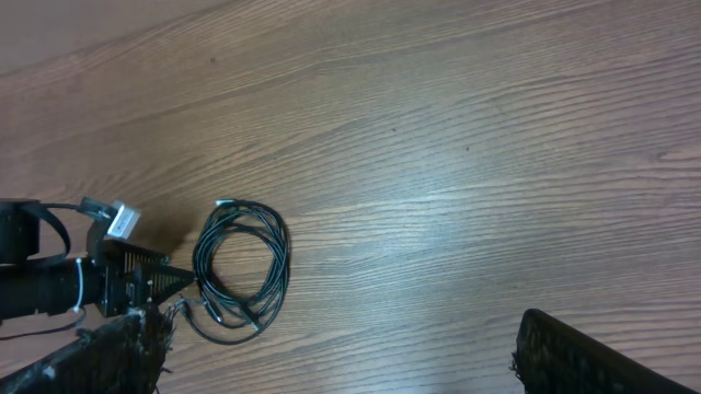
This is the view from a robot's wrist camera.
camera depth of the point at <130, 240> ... 571 millimeters.
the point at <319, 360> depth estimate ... 471 millimeters.
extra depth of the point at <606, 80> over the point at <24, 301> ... 67 millimeters.
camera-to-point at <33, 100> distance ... 675 millimeters.
